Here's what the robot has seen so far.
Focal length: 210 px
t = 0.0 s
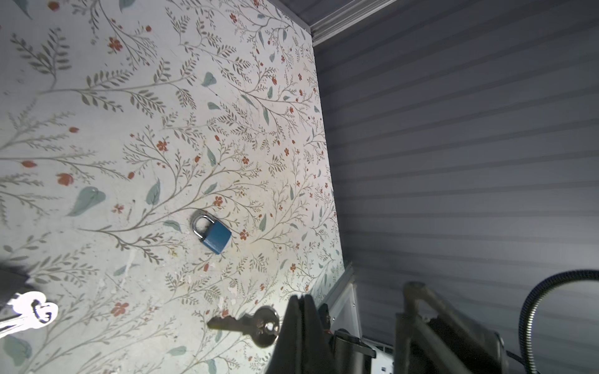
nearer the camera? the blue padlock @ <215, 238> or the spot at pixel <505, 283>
The blue padlock @ <215, 238>
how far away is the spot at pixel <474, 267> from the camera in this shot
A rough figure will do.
About 55 centimetres
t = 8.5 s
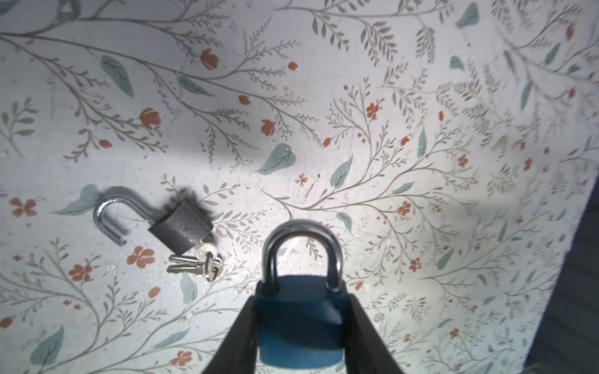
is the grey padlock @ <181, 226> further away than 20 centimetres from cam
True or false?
False
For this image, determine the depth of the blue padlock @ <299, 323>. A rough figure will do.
About 8 centimetres
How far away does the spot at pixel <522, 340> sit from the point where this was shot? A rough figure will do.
About 40 centimetres
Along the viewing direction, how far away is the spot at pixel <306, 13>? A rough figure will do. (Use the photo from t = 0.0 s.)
About 61 centimetres
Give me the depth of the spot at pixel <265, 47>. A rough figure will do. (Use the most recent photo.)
About 15 centimetres
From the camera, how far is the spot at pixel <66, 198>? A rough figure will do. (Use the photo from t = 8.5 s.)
About 13 centimetres
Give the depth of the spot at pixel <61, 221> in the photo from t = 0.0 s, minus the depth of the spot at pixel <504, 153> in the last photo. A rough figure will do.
-6 centimetres
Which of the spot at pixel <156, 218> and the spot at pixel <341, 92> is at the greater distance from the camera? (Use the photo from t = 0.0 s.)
The spot at pixel <341, 92>
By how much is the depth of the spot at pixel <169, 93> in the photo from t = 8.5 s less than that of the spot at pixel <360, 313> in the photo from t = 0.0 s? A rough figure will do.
62 centimetres
